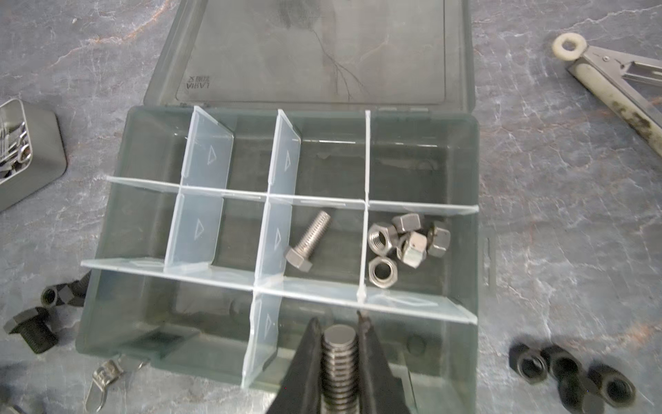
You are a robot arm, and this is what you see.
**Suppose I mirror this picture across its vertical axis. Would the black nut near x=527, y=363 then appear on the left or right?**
left

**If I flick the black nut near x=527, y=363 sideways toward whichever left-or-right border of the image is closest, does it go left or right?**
right

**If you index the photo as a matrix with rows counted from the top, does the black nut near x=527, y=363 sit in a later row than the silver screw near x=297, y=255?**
yes

